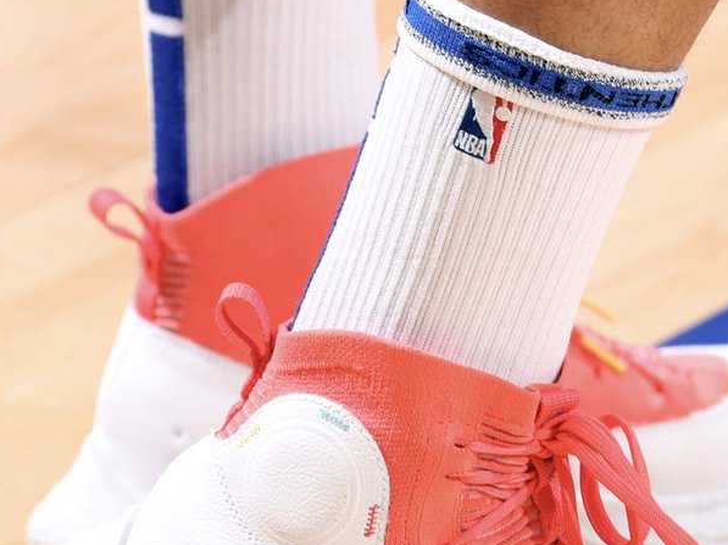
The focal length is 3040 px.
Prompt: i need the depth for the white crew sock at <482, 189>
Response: About 885 mm.

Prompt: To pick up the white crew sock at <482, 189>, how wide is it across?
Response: About 97 mm.

